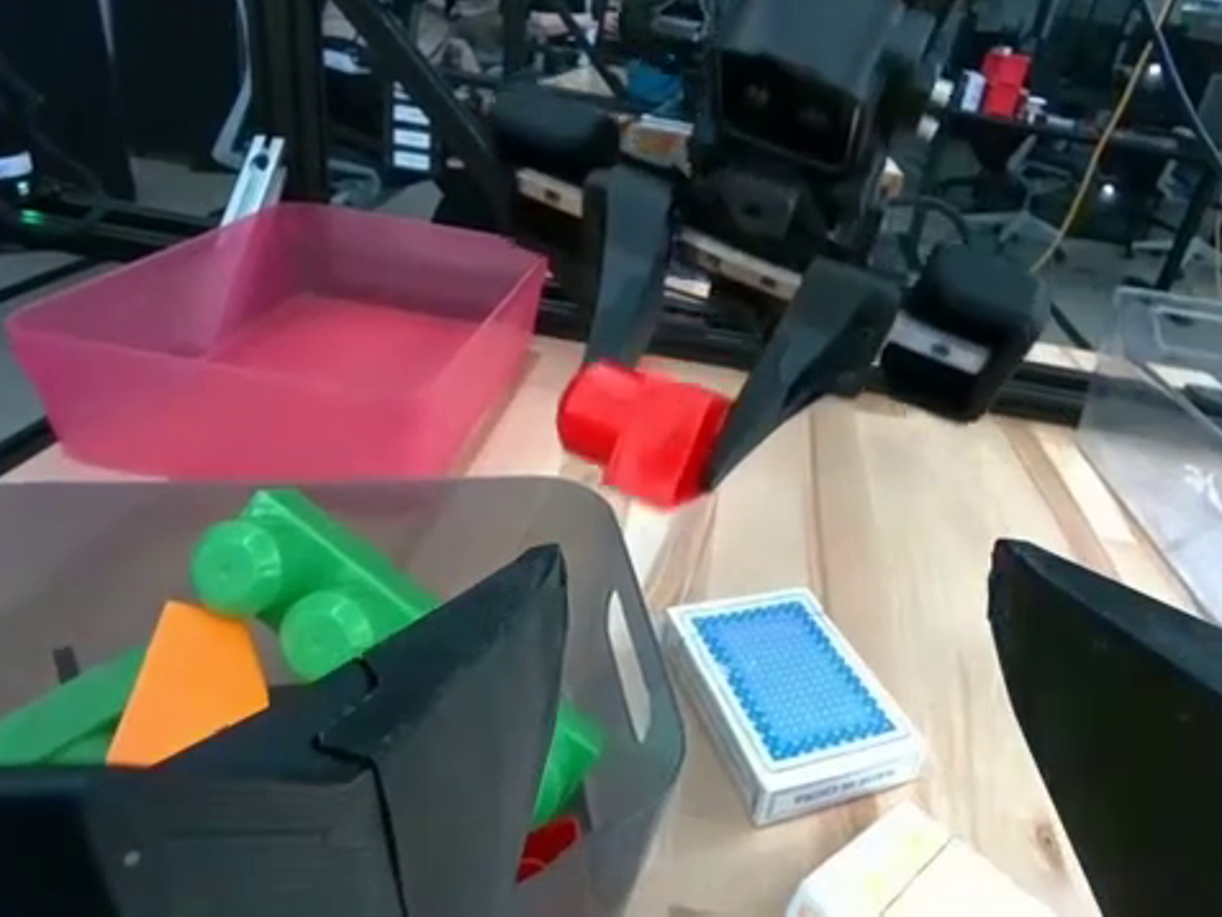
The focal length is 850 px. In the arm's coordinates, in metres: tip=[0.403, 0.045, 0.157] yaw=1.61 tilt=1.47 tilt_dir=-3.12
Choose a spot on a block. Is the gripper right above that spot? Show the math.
Block: at (643, 432)
Going straight down, the gripper lands: below the image
Gap right in the image ≈ -0.027 m
Gap up in the image ≈ 0.123 m
Image right, in the arm's axes = (cos(yaw), sin(yaw)) = (cos(1.61), sin(1.61)) = (-0.039, 0.999)
Image up, in the arm's axes = (-sin(yaw), cos(yaw)) = (-0.999, -0.039)
Move = gap right × image right + gap up × image up = -0.027 × (-0.039, 0.999) + 0.123 × (-0.999, -0.039) = (-0.122, -0.032) m
Goal = tip + move = (0.403, 0.045) + (-0.122, -0.032) = (0.281, 0.013) m
Distance to move = √((-0.122)² + (-0.032)²) = 0.126 m
Lined up (within 0.02 m)? 0.126 ≥ 0.02, so no
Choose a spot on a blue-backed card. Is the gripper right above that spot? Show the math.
Blue-backed card: at (786, 684)
Going straight down, the gripper lands: below the image
Gap right in the image ≈ 0.034 m
Gap up in the image ≈ 0.158 m
Image right, in the arm's axes = (cos(yaw), sin(yaw)) = (cos(1.61), sin(1.61)) = (-0.039, 0.999)
Image up, in the arm's axes = (-sin(yaw), cos(yaw)) = (-0.999, -0.039)
Move = gap right × image right + gap up × image up = 0.034 × (-0.039, 0.999) + 0.158 × (-0.999, -0.039) = (-0.159, 0.028) m
Goal = tip + move = (0.403, 0.045) + (-0.159, 0.028) = (0.244, 0.073) m
Distance to move = √((-0.159)² + 0.028²) = 0.161 m
Lined up (within 0.02 m)? 0.161 ≥ 0.02, so no
